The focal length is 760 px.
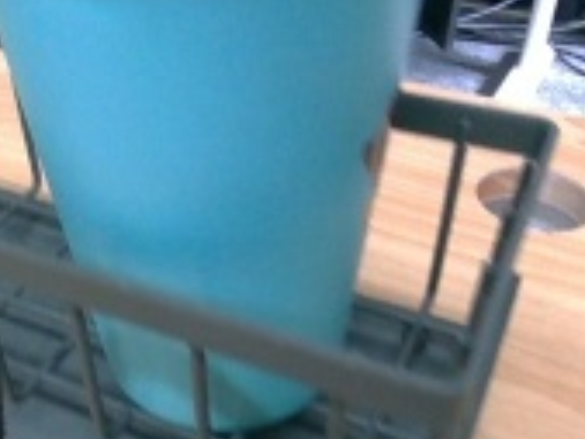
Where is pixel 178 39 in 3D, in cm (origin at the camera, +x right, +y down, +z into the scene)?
(-1.6, -2.5, 10.6)

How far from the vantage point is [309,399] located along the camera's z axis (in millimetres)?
174

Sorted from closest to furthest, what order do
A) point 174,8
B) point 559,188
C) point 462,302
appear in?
point 174,8, point 462,302, point 559,188

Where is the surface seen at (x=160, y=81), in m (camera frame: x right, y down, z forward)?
(-0.019, -0.020, 0.110)

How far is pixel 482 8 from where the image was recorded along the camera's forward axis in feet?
6.286

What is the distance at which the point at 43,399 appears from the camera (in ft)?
0.677

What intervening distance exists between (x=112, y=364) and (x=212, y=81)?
0.090 meters

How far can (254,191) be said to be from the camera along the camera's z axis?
0.409ft

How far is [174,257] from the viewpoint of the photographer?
0.436ft

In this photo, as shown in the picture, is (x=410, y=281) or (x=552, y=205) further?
(x=552, y=205)

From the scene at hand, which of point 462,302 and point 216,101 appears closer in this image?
point 216,101

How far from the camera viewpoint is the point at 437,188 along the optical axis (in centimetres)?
34.0

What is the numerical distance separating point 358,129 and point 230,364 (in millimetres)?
55

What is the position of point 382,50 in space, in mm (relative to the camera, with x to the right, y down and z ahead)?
(14, -27, 126)

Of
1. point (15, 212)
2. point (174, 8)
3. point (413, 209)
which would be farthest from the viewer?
point (413, 209)

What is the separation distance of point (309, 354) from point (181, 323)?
2.4cm

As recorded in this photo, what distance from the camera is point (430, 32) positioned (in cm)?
167.1

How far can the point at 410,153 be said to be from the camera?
36.4 centimetres

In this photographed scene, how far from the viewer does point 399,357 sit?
204mm

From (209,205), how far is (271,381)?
5.1 cm

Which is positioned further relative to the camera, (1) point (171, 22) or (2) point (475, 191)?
(2) point (475, 191)

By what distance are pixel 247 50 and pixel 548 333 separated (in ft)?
0.641

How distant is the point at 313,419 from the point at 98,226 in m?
0.088
